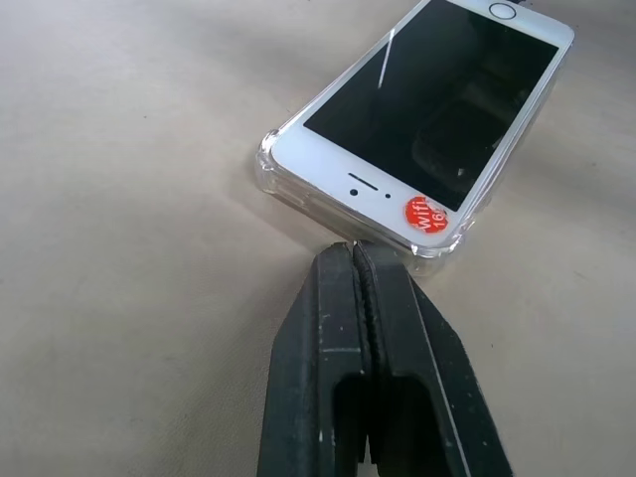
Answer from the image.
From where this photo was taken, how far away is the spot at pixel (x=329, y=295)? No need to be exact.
69 mm.
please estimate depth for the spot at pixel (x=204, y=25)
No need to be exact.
149 mm, roughly.
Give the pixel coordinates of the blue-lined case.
This photo doesn't show any blue-lined case.
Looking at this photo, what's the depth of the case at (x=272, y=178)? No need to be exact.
About 110 mm.
